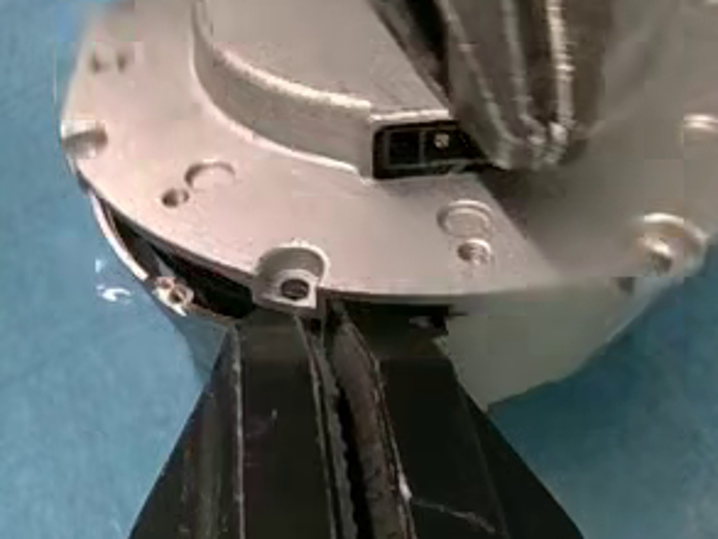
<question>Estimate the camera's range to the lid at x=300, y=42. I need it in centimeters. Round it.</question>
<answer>12</answer>
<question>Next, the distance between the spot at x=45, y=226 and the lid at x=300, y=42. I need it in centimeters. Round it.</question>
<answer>10</answer>
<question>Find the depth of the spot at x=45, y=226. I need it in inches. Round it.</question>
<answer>8</answer>
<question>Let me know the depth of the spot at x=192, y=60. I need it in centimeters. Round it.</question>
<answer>12</answer>
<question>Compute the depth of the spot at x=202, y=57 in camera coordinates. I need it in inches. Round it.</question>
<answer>4</answer>
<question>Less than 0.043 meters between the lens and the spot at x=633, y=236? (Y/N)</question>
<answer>N</answer>
